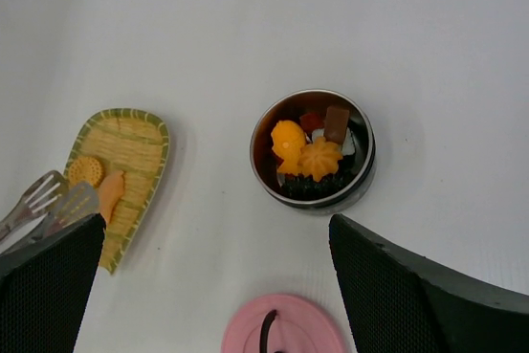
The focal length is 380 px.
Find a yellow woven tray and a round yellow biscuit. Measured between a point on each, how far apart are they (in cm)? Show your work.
Yellow woven tray: at (128, 140), depth ≈ 52.7 cm
Round yellow biscuit: at (85, 168), depth ≈ 52.3 cm
Gap across the image ≈ 7.2 cm
Depth gap = 52.7 − 52.3 = 0.4 cm
Distance = √(gap across the image² + depth gap²) = √(7.2² + 0.4²) = 7.2 cm
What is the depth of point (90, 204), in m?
0.402
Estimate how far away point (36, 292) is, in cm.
9.6
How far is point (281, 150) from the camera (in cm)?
38.4
